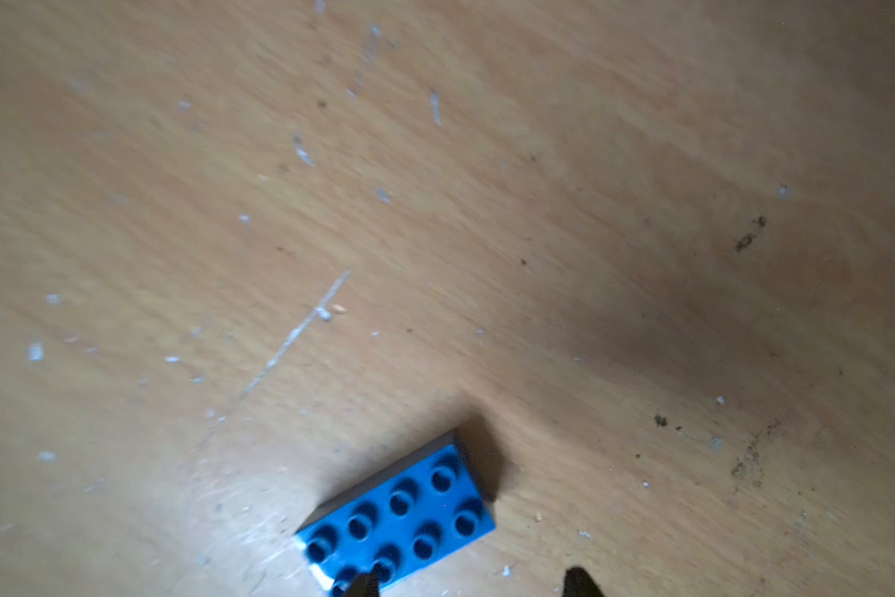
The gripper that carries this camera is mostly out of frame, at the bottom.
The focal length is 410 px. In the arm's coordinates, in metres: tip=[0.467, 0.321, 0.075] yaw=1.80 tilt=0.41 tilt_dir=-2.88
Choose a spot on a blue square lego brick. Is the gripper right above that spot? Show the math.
Blue square lego brick: pixel (413, 513)
Spot straight below the gripper: (464, 516)
Error right in the picture ≈ -0.017 m
Error up in the picture ≈ 0.001 m
Picture right, in the arm's axes = (cos(yaw), sin(yaw)) = (cos(1.80), sin(1.80)) = (-0.227, 0.974)
Picture up, in the arm's axes = (-sin(yaw), cos(yaw)) = (-0.974, -0.227)
Move = error right × picture right + error up × picture up = -0.017 × (-0.227, 0.974) + 0.001 × (-0.974, -0.227) = (0.003, -0.017) m
Target = tip + move = (0.467, 0.321) + (0.003, -0.017) = (0.470, 0.304) m
Distance to move = √(0.003² + (-0.017)²) = 0.017 m
Lined up (within 0.02 m)? 0.017 < 0.02, so yes
